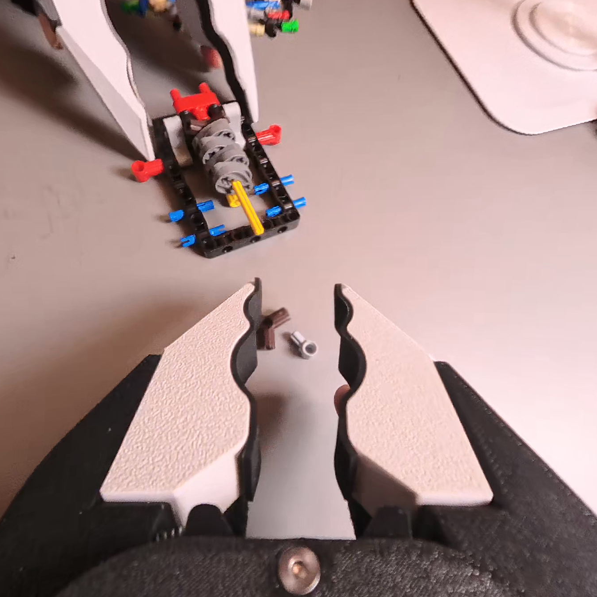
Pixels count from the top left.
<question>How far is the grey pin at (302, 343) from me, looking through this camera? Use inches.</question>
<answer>I'd say 7 inches.</answer>
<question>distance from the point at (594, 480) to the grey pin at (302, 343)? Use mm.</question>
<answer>Just about 160 millimetres.</answer>
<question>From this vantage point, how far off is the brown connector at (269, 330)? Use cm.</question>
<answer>The depth is 17 centimetres.</answer>
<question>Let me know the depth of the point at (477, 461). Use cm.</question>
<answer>It's roughly 7 centimetres from the lens.</answer>
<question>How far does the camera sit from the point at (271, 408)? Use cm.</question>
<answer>About 16 centimetres.</answer>
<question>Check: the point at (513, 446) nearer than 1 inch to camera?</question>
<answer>no</answer>
